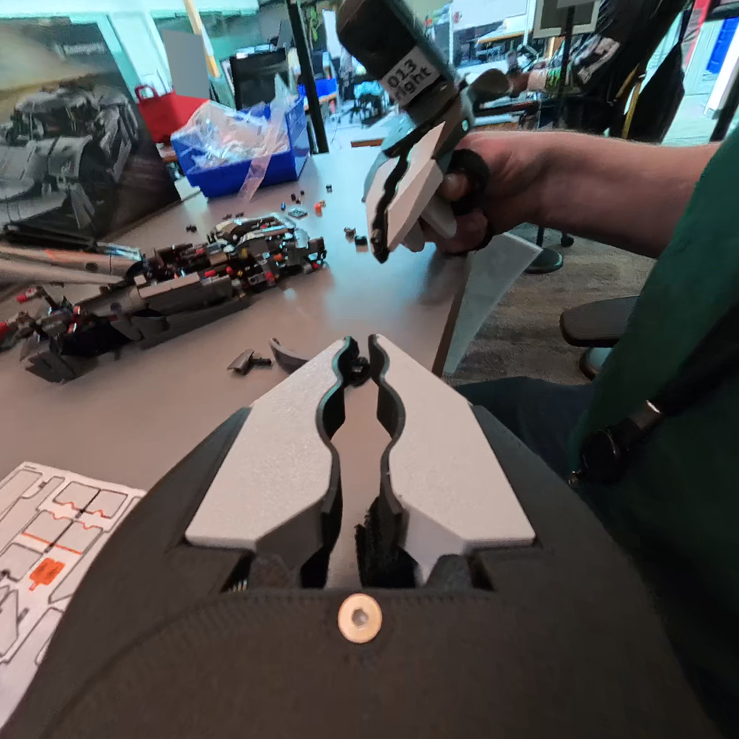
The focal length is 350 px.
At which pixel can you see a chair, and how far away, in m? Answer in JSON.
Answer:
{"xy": [596, 319], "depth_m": 0.444}

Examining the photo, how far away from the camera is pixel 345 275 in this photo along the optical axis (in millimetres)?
350

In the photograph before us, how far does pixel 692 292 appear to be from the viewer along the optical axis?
18.9 cm

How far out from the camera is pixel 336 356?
0.118 m

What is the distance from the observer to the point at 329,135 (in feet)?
14.873

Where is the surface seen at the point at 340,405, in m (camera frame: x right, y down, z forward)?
(-0.009, 0.011, 0.105)

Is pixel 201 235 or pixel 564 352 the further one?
pixel 564 352

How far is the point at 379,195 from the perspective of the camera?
258mm

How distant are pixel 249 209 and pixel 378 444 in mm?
528

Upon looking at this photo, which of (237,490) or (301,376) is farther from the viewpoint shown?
(301,376)

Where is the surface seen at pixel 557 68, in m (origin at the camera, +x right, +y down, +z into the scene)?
(0.798, -1.278, 1.535)

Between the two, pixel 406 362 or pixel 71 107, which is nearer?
pixel 406 362

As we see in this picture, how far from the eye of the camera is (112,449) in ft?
0.731

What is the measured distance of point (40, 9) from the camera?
4.878m

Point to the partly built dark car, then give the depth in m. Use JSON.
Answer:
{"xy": [180, 283], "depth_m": 0.297}

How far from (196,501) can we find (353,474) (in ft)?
0.395

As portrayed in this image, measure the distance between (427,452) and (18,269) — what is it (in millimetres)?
323

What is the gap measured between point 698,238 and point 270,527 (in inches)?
10.14

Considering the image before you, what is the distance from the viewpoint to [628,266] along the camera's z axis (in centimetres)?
174.6
